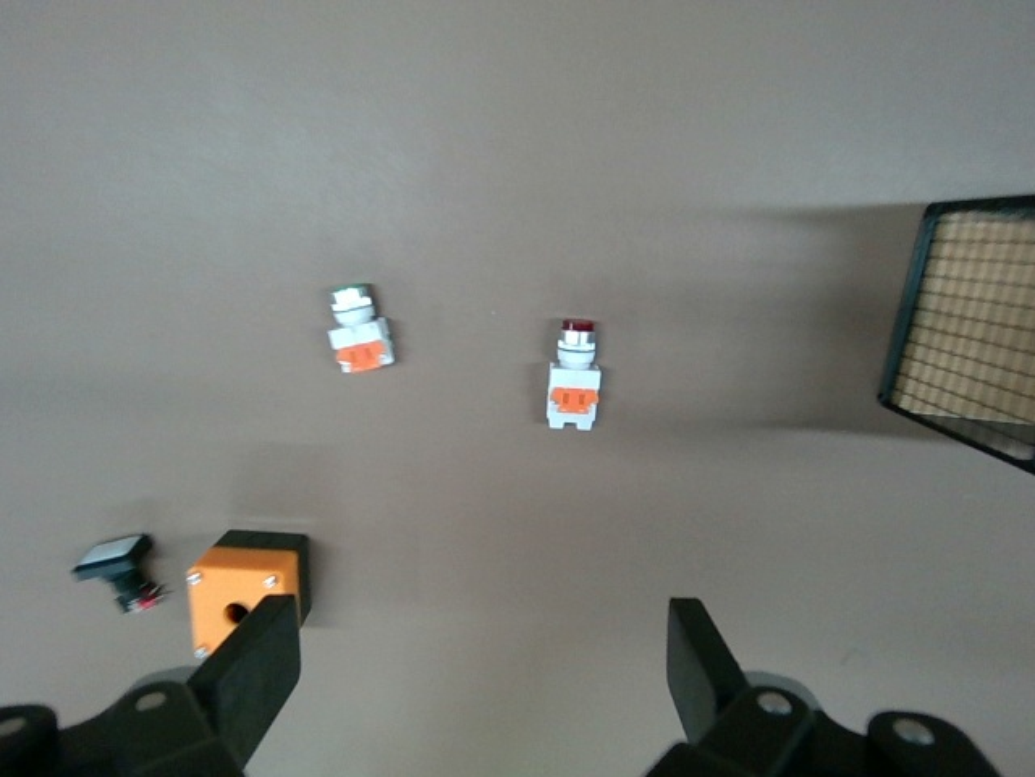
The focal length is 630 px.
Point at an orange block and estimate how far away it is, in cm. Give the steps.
Position in the image: (573, 400)
Opposite edges: (552, 399), (597, 402)
Span in pixels = sqrt((597 - 552)^2 + (402 - 399)^2) = 45 px
Actual span ≈ 3.4 cm
Depth = focal length * actual span / span in pixels = 630 * 3.4 / 45 = 47.6 cm
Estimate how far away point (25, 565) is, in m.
0.533
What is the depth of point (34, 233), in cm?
46.3
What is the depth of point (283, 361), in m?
0.491
